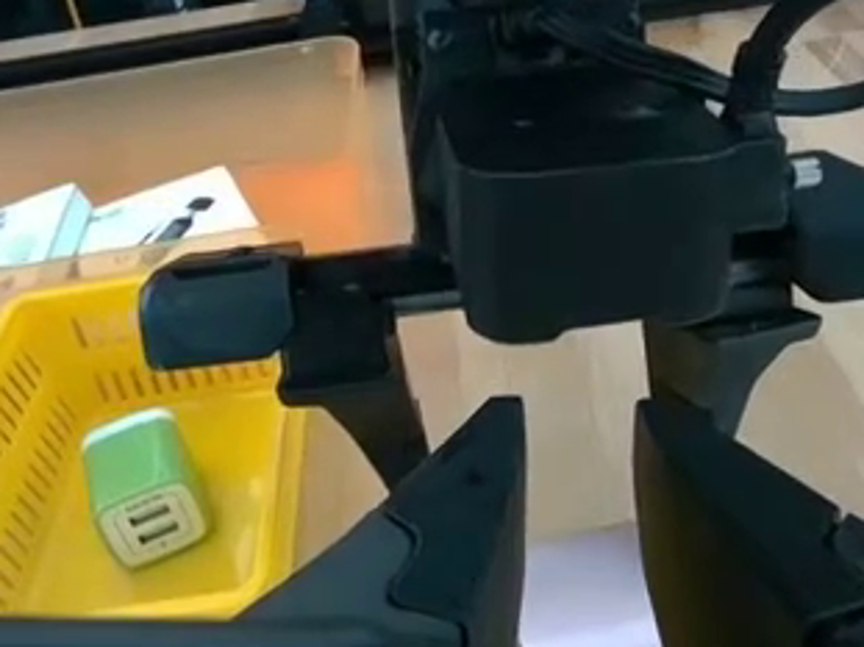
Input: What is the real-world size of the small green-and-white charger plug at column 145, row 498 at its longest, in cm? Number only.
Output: 4.5
